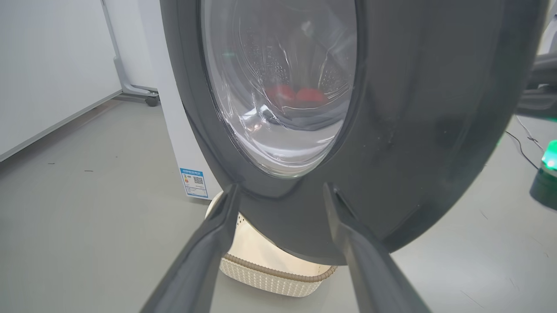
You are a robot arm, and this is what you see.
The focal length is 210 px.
(1) How much is the distance from the spot at [54, 189] to the spot at [65, 31], in millimetres? No need to be exact.
Solution: About 601mm.
(2) Roughly how far is the spot at [43, 95] from the spot at [190, 160] in the actual scene, in millimetres? No need to be exact.
Solution: About 698mm.
(3) What depth would a depth sensor at the camera report for the spot at [131, 92], in millimetres? No need to be exact.
Solution: Maybe 1146mm.
(4) Camera distance of the spot at [190, 160], in millimetres? No need to be exact.
Solution: 567mm, roughly.
(5) How far does the camera sit from the spot at [54, 189], in millimetres? No need to be exact.
Solution: That's 648mm.
